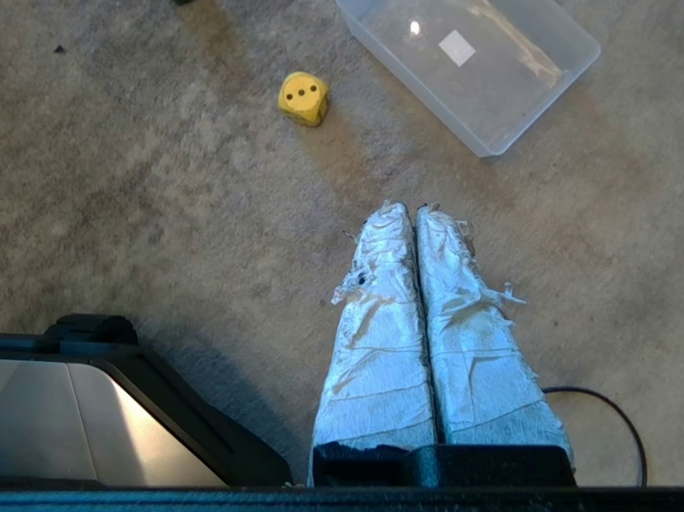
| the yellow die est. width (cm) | 5.9 |
